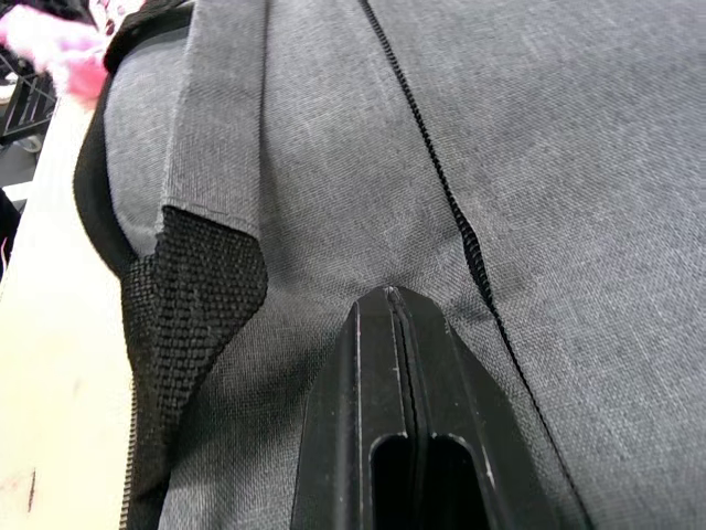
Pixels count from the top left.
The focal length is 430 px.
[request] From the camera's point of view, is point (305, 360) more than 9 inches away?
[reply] no
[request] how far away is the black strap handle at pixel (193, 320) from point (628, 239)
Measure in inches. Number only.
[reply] 3
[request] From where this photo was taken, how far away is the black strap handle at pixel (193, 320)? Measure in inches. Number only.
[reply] 3
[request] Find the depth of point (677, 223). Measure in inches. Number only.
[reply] 3
